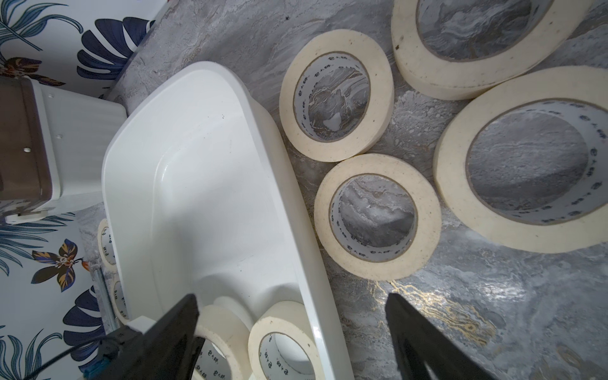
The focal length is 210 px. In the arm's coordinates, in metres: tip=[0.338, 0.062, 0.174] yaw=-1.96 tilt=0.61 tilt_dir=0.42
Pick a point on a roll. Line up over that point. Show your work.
Roll: pixel (338, 49)
Spot straight below the gripper: (362, 226)
Offset right in the picture: about -0.018 m
Offset up in the picture: about 0.167 m
Picture right, in the arm's axes = (cos(yaw), sin(yaw)) = (cos(-1.96), sin(-1.96)) = (-0.379, -0.925)
Picture up, in the arm's axes = (-sin(yaw), cos(yaw)) = (0.925, -0.379)
Move = offset right * picture right + offset up * picture up = -0.018 * (-0.379, -0.925) + 0.167 * (0.925, -0.379) = (0.161, -0.047) m
Goal = tip + move = (0.338, 0.062) + (0.161, -0.047) = (0.499, 0.015) m
Distance to move = sqrt(0.161^2 + (-0.047)^2) = 0.168 m
Lined up to begin with (within 0.02 m)? 0.168 >= 0.02, so no
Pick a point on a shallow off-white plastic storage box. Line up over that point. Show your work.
Shallow off-white plastic storage box: pixel (214, 234)
Spot straight below the gripper: (362, 226)
Offset right in the picture: about -0.233 m
Offset up in the picture: about -0.037 m
Picture right, in the arm's axes = (cos(yaw), sin(yaw)) = (cos(-1.96), sin(-1.96)) = (-0.379, -0.925)
Picture up, in the arm's axes = (-sin(yaw), cos(yaw)) = (0.925, -0.379)
Move = offset right * picture right + offset up * picture up = -0.233 * (-0.379, -0.925) + (-0.037) * (0.925, -0.379) = (0.054, 0.230) m
Goal = tip + move = (0.338, 0.062) + (0.054, 0.230) = (0.392, 0.292) m
Distance to move = sqrt(0.054^2 + 0.230^2) = 0.236 m
Lined up to begin with (within 0.02 m)? 0.236 >= 0.02, so no
